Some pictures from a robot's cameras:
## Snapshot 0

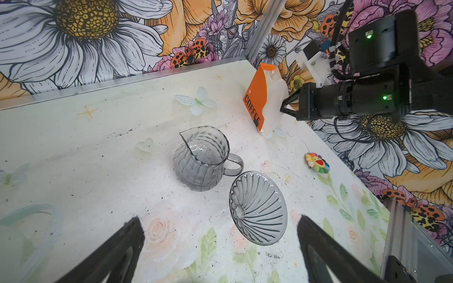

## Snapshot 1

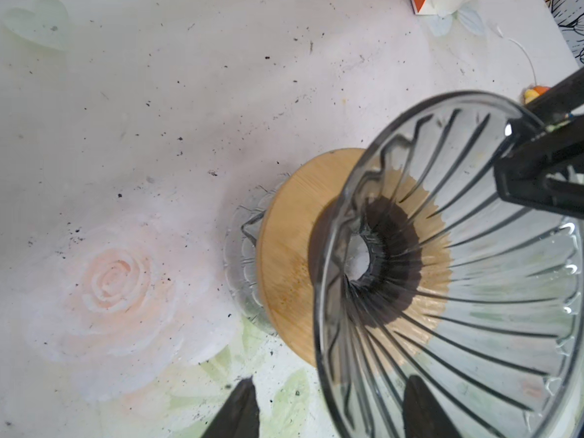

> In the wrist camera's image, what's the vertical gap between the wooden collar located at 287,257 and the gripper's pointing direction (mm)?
Up: 8 mm
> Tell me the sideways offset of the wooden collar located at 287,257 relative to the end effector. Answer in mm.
Left: 17 mm
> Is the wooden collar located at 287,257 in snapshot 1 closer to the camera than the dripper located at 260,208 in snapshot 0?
Yep
